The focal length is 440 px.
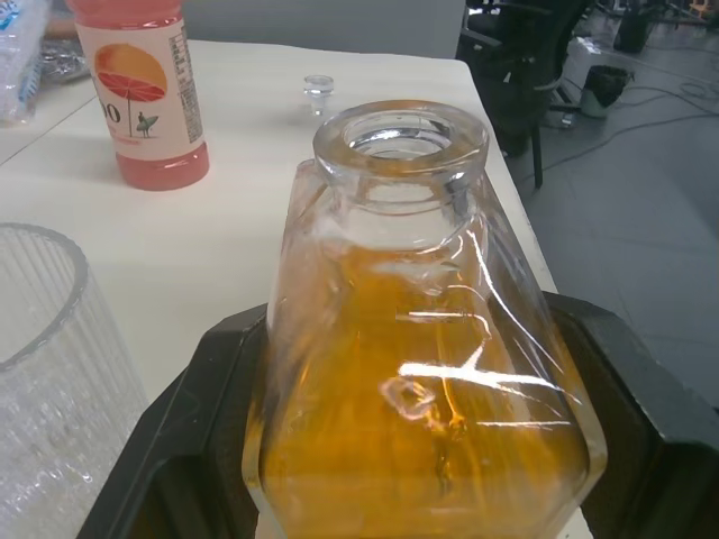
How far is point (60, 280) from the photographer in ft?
0.416

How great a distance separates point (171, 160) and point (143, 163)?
0.060 ft

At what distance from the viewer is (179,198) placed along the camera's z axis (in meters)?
0.307

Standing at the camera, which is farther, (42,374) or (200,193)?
(200,193)

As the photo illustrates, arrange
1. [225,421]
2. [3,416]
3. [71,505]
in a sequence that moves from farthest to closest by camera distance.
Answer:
[71,505]
[3,416]
[225,421]

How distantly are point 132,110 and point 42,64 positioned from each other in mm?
233

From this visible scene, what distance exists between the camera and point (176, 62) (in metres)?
0.276

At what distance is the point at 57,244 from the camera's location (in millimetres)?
123

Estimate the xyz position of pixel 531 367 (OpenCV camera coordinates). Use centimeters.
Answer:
(2.7, 1.5, 6.8)

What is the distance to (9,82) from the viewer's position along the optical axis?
364 mm

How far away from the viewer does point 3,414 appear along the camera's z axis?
0.093 metres

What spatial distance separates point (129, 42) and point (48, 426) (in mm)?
235

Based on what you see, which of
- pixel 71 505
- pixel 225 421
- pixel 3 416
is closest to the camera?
pixel 225 421

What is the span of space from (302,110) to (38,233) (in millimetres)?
334

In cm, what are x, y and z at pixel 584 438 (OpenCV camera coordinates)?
(3.2, 2.4, 6.2)

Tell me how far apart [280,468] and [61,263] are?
4.00 inches

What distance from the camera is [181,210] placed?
0.970 ft

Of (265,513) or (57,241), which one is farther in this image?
(57,241)

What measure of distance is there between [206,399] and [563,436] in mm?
52

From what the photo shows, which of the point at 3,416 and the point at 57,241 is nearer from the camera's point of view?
the point at 3,416

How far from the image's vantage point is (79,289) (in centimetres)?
10.6

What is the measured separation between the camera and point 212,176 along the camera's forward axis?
13.01 inches

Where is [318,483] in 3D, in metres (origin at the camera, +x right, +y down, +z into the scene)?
(-0.006, 0.030, 0.062)
